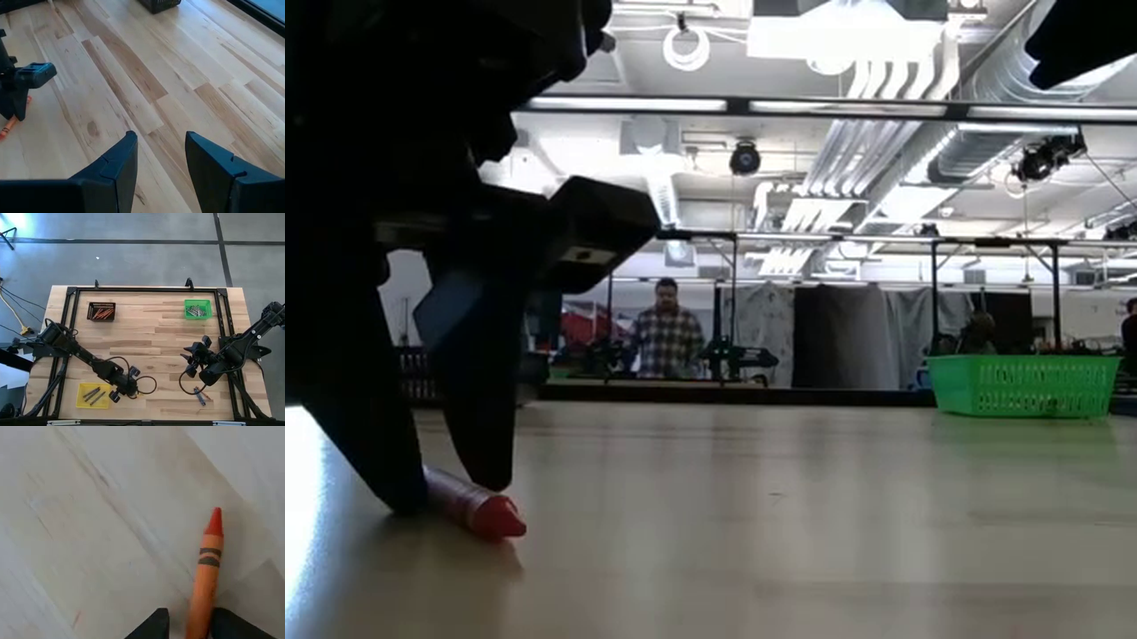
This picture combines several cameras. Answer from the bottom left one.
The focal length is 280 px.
the orange-red crayon near (201, 581) in-plane TCP correction:
right: 0.00 metres; up: 0.02 metres
